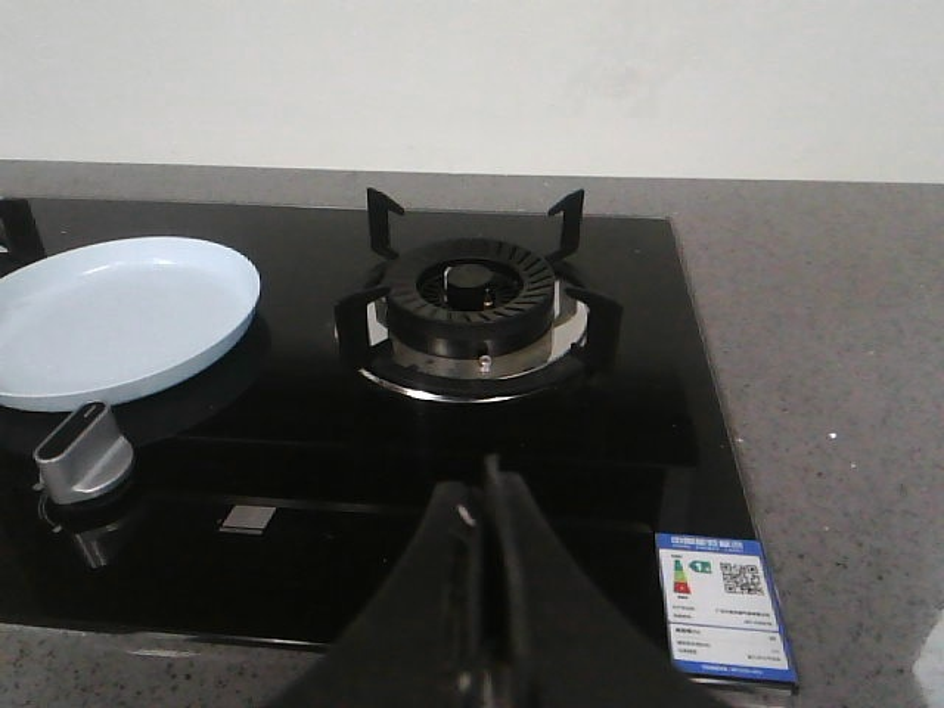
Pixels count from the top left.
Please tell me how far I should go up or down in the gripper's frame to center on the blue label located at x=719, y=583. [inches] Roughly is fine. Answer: 5 inches down
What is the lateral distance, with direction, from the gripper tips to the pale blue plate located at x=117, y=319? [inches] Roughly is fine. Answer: 9 inches left
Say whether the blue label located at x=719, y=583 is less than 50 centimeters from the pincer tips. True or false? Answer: true
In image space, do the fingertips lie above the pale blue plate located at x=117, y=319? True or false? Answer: false
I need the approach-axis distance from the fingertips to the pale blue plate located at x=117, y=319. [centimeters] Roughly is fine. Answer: about 36 centimeters
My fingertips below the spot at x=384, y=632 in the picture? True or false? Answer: false
